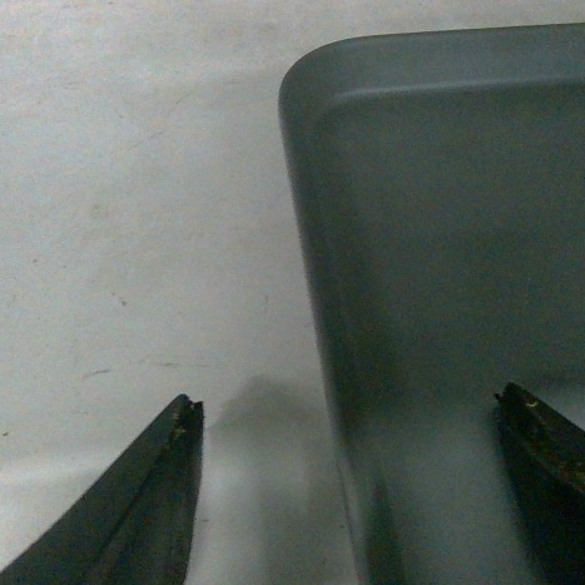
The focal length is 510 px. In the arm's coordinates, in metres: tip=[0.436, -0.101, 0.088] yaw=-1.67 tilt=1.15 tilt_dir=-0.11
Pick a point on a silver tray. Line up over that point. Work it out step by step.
Silver tray: at (490, 234)
Spot straight below the gripper: (342, 407)
Error right in the image ≈ 0.043 m
Error up in the image ≈ 0.051 m
Image right, in the arm's axes = (cos(yaw), sin(yaw)) = (cos(-1.67), sin(-1.67)) = (-0.099, -0.995)
Image up, in the arm's axes = (-sin(yaw), cos(yaw)) = (0.995, -0.099)
Move = error right × image right + error up × image up = 0.043 × (-0.099, -0.995) + 0.051 × (0.995, -0.099) = (0.046, -0.048) m
Goal = tip + move = (0.436, -0.101) + (0.046, -0.048) = (0.482, -0.149) m
Length of the move = √(0.046² + (-0.048)²) = 0.066 m
Lined up already (within 0.02 m)? 0.066 ≥ 0.02, so no
